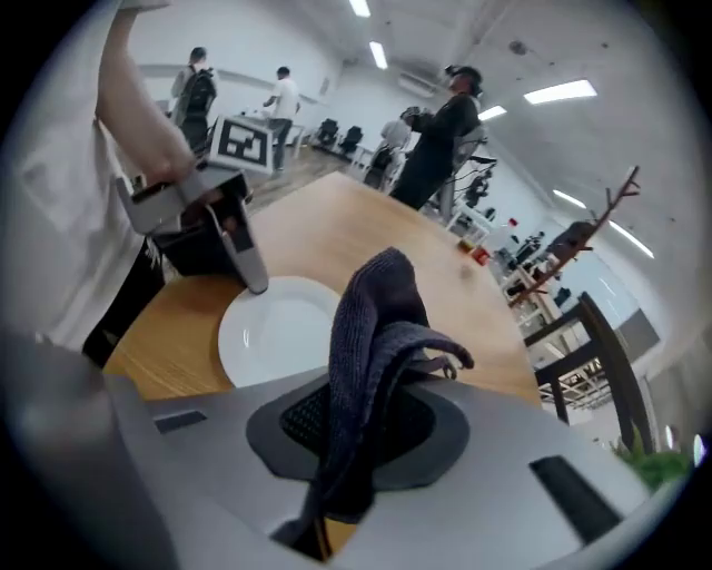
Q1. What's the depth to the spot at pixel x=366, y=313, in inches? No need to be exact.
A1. 3

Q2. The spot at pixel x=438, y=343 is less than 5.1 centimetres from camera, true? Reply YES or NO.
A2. NO

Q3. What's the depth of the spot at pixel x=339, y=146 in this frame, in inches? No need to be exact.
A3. 150

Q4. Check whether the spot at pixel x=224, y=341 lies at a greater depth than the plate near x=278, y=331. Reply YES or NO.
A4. NO

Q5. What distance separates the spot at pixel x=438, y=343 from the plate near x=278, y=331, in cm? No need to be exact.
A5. 16

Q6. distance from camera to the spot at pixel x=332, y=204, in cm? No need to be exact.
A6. 42

